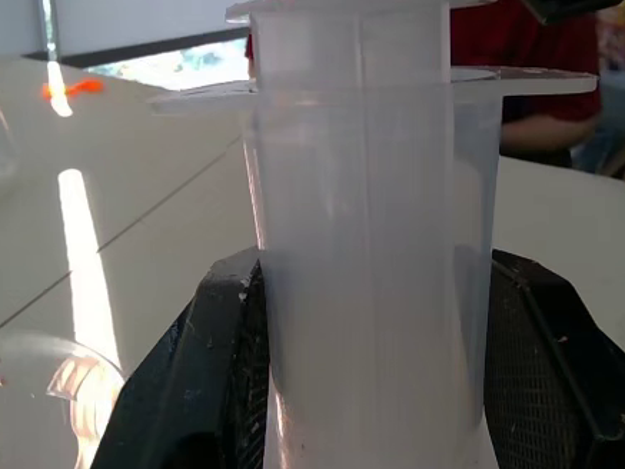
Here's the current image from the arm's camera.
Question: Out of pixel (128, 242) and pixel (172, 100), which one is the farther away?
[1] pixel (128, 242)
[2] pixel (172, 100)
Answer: [1] pixel (128, 242)

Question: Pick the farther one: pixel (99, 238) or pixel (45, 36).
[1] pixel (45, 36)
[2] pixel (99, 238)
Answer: [1] pixel (45, 36)

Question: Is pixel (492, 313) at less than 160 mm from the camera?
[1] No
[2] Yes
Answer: [2] Yes

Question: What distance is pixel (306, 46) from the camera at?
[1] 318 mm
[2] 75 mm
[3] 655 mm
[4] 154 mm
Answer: [2] 75 mm

